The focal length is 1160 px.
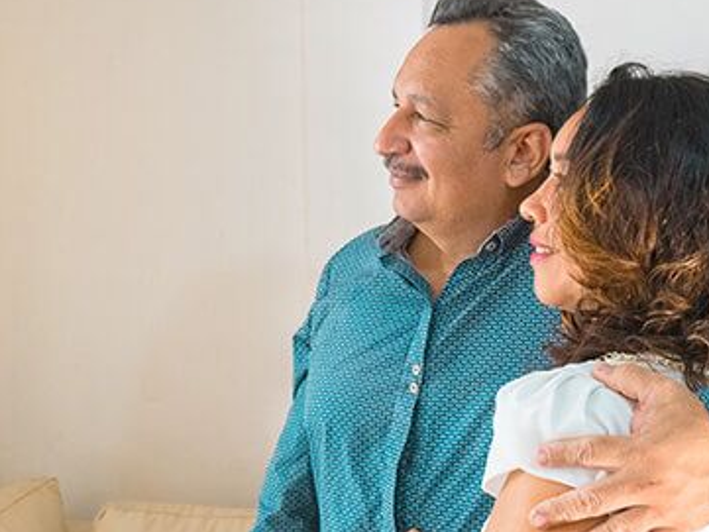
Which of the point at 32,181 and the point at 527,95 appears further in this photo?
the point at 32,181

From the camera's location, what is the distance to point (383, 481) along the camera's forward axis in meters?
1.54

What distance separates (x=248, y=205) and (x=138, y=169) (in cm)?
25

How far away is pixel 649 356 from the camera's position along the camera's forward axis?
3.51 feet

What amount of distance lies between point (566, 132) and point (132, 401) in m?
1.53

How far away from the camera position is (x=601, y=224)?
108 centimetres

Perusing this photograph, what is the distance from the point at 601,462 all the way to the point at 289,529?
37.7 inches

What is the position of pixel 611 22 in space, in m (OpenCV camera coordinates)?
(0.50, -0.47, 2.21)

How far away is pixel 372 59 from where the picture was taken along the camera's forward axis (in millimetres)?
2307

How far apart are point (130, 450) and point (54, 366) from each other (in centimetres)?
25

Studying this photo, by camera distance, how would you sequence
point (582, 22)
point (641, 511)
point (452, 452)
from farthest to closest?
1. point (582, 22)
2. point (452, 452)
3. point (641, 511)

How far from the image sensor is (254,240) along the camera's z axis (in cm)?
242

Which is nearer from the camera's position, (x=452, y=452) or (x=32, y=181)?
(x=452, y=452)

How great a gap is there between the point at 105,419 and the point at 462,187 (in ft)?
4.06

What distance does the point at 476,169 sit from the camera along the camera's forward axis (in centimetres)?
161

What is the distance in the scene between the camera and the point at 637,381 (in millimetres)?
989

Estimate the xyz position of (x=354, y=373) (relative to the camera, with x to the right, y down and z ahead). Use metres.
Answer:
(0.00, 0.15, 1.64)

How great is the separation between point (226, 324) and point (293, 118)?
0.46 meters

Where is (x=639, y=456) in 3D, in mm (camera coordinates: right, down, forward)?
(229, 153, 922)

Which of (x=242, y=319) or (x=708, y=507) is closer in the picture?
(x=708, y=507)

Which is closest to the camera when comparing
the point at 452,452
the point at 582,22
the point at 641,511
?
the point at 641,511

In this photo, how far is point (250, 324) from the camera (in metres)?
2.44

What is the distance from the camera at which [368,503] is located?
5.17 feet
